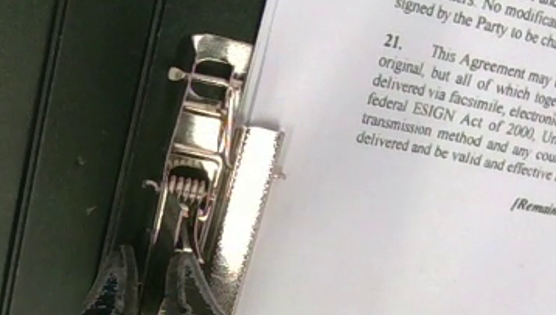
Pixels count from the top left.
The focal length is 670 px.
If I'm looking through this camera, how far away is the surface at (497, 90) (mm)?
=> 170 millimeters
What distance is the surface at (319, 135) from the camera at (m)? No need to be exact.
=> 0.16 meters
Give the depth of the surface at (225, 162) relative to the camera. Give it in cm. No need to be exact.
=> 15 centimeters
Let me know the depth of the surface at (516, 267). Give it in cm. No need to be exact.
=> 19 centimeters
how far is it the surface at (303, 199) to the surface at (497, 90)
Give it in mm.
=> 54 millimeters
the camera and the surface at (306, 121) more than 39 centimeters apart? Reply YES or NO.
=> NO
